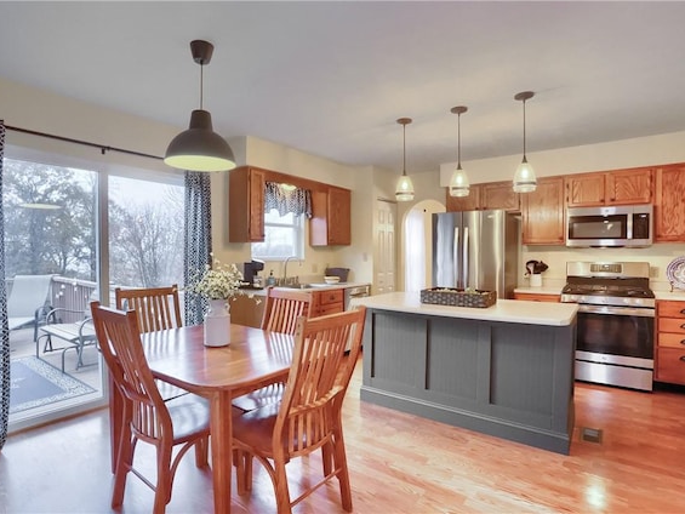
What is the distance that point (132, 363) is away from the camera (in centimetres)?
168

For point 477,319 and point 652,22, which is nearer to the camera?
point 652,22

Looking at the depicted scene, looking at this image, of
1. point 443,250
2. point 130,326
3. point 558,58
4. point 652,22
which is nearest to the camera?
point 130,326

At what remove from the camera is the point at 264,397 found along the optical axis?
2.32m

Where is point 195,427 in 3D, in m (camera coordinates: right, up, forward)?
(-0.70, -0.82, 1.87)

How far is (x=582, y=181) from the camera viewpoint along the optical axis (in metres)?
4.37

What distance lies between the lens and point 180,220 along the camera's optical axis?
151 inches

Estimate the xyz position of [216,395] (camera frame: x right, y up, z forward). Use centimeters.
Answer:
(-52, -58, 161)

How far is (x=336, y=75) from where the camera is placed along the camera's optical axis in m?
2.62

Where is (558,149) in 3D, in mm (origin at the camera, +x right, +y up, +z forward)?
(2465, 1227, 4505)

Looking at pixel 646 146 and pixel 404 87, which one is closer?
pixel 404 87

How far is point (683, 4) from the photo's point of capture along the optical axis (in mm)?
1909

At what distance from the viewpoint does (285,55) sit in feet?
7.69

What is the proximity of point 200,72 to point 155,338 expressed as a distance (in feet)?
5.72

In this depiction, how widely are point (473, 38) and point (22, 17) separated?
7.76ft

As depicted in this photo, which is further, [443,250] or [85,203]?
[443,250]

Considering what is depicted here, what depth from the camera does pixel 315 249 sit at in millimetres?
5437

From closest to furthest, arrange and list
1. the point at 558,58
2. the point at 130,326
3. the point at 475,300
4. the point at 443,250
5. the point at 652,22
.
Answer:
the point at 130,326
the point at 652,22
the point at 558,58
the point at 475,300
the point at 443,250

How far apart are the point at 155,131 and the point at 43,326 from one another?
1897 millimetres

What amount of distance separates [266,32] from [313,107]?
111 centimetres

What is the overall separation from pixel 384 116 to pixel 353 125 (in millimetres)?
354

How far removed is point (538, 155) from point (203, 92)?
3758 millimetres

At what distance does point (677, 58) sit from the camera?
7.97 ft
